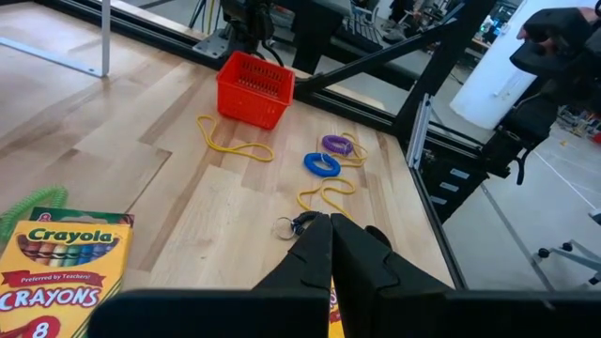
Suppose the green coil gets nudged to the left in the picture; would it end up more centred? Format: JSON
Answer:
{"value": "no"}
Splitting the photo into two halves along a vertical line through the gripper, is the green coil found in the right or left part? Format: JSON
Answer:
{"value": "left"}
